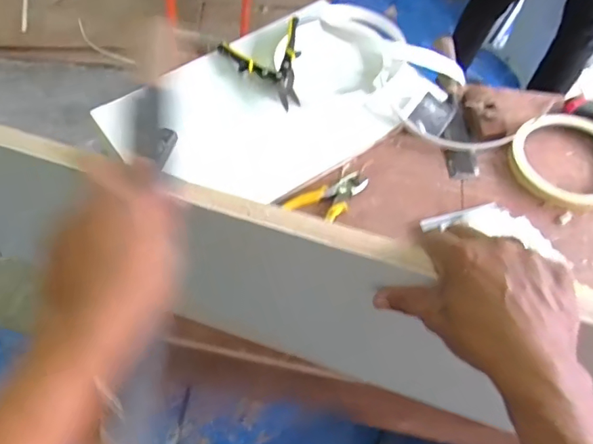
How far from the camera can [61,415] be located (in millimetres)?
258

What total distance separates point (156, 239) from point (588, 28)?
1.725 m

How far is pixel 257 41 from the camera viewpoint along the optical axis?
3.397ft

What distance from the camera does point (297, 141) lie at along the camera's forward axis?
875mm

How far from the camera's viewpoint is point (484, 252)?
366 mm

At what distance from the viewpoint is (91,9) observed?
2.093 m

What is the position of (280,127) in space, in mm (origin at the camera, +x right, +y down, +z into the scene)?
(-32, -168, 877)

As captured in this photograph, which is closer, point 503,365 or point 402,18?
point 503,365

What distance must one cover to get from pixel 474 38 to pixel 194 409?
1.541m

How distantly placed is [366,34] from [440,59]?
149 millimetres

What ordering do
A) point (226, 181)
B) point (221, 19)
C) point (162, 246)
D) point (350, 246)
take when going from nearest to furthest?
point (162, 246)
point (350, 246)
point (226, 181)
point (221, 19)

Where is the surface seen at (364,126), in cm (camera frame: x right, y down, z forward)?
(11.9, -17.4, 92.2)

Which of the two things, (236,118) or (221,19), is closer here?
(236,118)

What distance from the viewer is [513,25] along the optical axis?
7.082 feet

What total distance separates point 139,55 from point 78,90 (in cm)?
31.5

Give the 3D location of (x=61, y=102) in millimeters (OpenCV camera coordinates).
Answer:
(-1039, -530, 2038)

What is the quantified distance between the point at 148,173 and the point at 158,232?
72mm

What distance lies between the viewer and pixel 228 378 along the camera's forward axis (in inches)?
55.15

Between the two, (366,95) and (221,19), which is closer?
(366,95)

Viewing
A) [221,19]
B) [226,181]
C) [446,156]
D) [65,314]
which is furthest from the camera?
[221,19]

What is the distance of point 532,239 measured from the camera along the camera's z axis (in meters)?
0.833

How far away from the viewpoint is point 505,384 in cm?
33.9

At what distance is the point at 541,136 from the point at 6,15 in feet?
7.236
